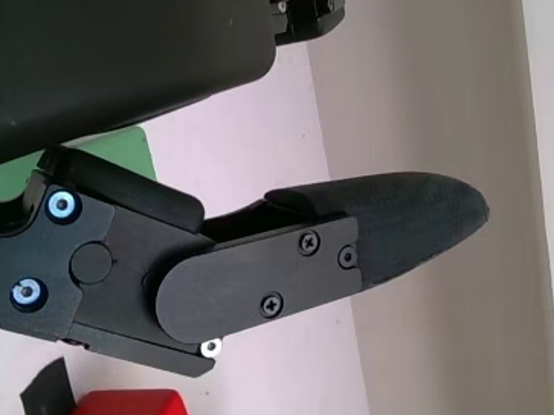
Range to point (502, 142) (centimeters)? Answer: around 66.2 centimeters
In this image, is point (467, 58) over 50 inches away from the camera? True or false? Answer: false
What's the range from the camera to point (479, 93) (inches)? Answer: around 25.7 inches
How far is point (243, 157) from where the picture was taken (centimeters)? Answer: around 47.2 centimeters
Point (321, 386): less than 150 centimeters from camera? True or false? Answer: true
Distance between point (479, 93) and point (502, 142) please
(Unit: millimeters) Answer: around 58 millimeters
